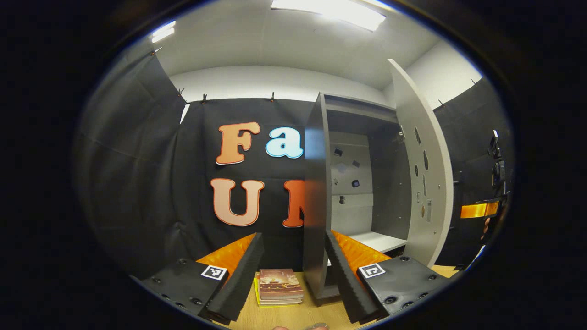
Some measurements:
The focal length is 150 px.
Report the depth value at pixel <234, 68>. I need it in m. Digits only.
1.53
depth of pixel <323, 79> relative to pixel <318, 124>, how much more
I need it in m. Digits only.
1.18
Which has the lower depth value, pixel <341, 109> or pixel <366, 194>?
pixel <341, 109>
